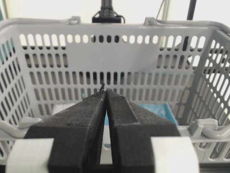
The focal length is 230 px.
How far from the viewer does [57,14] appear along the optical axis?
98.5cm

